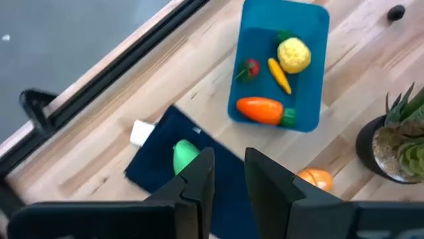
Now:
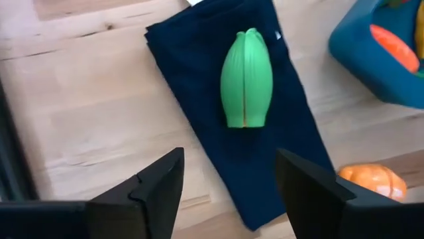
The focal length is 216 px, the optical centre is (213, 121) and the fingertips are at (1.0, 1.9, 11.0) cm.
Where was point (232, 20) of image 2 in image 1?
[164, 144]
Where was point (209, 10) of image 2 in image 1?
[151, 144]
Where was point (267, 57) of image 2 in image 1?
[196, 150]
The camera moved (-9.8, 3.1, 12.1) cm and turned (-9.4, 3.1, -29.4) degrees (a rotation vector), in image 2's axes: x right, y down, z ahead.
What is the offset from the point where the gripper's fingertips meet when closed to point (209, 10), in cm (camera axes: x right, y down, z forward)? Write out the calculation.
Same point in image 1: (151, 144)
Lens distortion: small
Without the rotation = (151, 144) rotated by (9.4, -3.1, 29.4) degrees = (144, 73)
Parallax in x = 144 - 209 = -65 px
Pixels from centre = 144 - 213 = -69 px
Depth = (focal length * move right - pixels from centre * move ahead) / parallax = (216 * (-9.8) - (-69) * 12.1) / (-65) = (-2116.8 - (-834.9)) / (-65) = -1281.9 / (-65) = 19.7 cm
Right of the camera = (x - centre x) * depth / focal length = (209 - 213) * 19.7 / 216 = -0.4 cm
Down from the camera = (y - centre y) * depth / focal length = (10 - 121) * 19.7 / 216 = -10.1 cm
Offset = (right, down, depth) - fingertips = (-0.4, -10.1, 19.7) - (1.0, 1.9, 11.0) = (-1.4, -12.0, 8.7) cm
Would closing now pinch that exact spot? no
